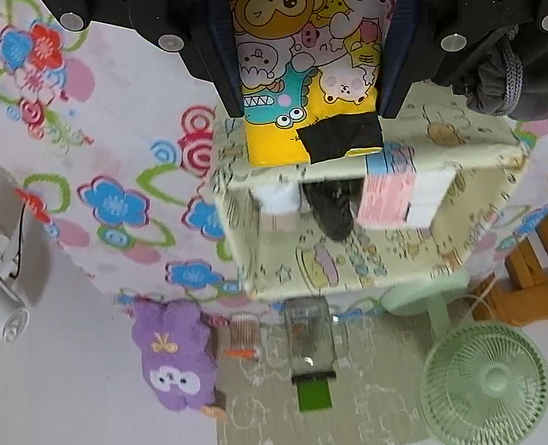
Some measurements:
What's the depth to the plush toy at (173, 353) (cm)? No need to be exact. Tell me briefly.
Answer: 52 cm from the camera.
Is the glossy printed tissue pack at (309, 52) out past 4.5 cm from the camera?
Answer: Yes
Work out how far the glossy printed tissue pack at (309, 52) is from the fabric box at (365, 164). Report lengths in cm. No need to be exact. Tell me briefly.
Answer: Looks like 9 cm.
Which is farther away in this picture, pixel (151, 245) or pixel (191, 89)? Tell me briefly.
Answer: Pixel (151, 245), by depth.
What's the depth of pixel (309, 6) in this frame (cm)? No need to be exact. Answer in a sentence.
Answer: It's 8 cm away.
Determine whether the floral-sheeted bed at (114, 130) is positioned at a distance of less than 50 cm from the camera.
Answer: Yes
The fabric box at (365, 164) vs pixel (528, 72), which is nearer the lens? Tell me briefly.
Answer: Pixel (528, 72).
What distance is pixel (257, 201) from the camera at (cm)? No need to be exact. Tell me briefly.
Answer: Maybe 28 cm.
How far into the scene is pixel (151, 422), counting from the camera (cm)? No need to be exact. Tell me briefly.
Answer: Depth: 56 cm.
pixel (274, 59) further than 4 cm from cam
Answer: Yes
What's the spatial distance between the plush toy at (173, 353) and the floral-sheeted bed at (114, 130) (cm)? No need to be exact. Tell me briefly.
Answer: Roughly 39 cm in a straight line.
